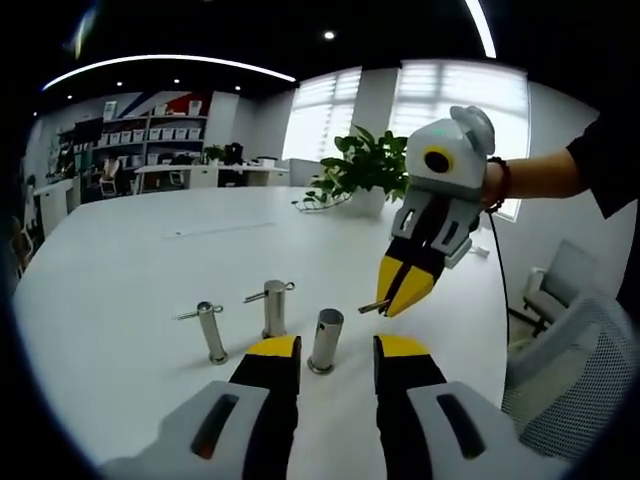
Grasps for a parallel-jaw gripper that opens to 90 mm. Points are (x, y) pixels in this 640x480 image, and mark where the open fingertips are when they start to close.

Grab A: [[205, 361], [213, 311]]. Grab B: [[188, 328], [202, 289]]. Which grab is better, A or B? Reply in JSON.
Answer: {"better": "A", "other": "finger_hits_object"}

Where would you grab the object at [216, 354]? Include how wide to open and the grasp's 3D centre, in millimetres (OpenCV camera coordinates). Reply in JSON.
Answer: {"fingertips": [[171, 359], [235, 311]], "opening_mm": 80, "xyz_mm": [-104, 74, 139]}

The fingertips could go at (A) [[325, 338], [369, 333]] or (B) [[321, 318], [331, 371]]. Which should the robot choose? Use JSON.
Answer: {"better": "B", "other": "finger_hits_object"}

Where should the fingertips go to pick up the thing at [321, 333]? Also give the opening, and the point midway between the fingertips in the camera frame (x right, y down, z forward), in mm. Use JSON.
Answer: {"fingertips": [[300, 336], [349, 348]], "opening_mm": 41, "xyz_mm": [-7, 82, 161]}

